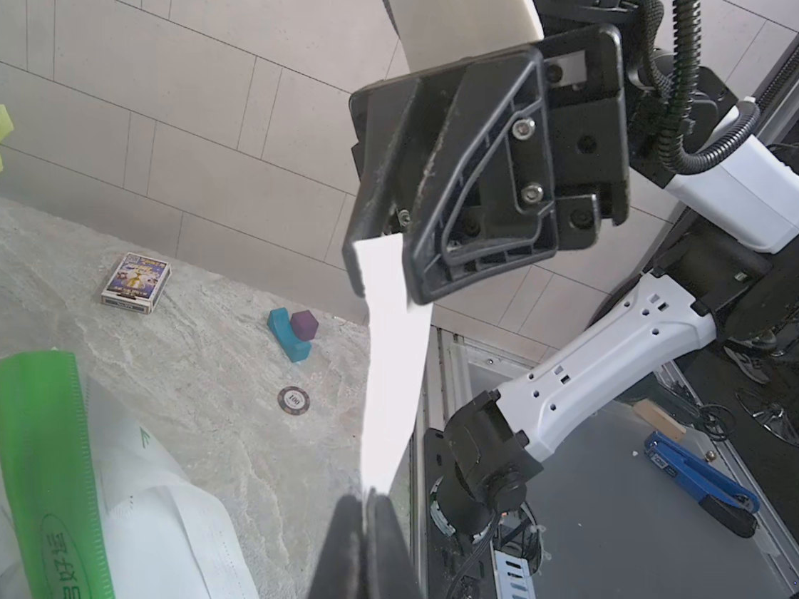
Question: With x increasing rightward, is the step dx from the small box at (135, 286) to the image centre positive?
Answer: yes

Question: If a crop mistakenly cut the small box at (135, 286) out of the photo, which half was removed, left or right?
Answer: left

